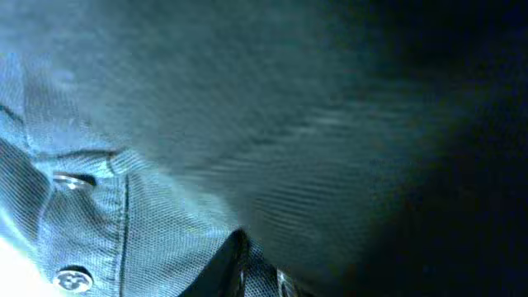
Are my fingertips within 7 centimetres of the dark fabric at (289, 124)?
Yes
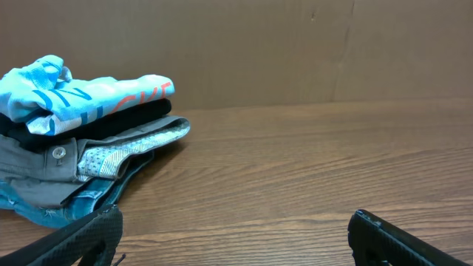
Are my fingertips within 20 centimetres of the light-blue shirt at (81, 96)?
No
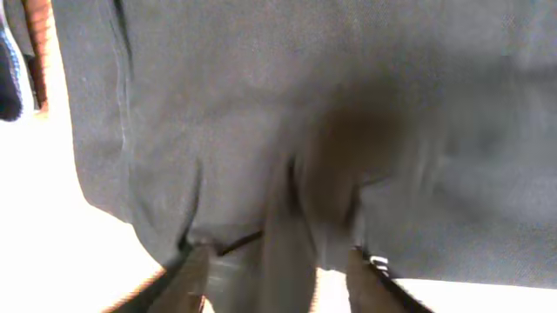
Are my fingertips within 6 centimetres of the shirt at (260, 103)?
No
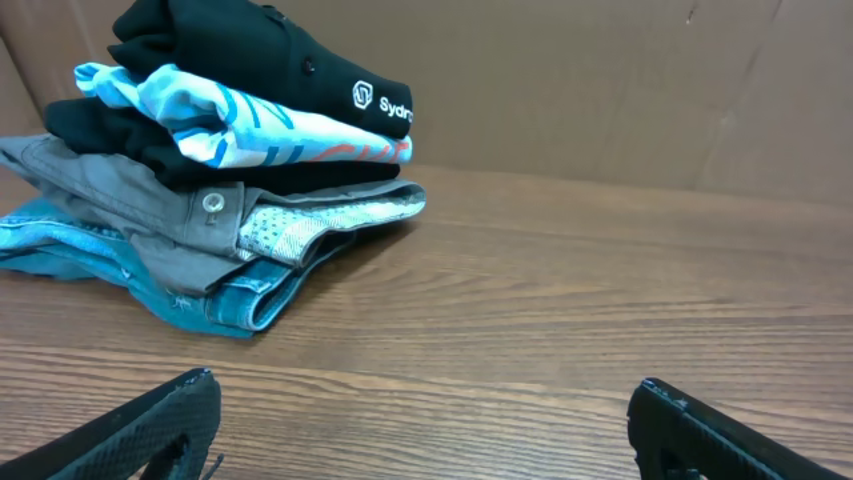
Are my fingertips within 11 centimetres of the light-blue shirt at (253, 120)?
No
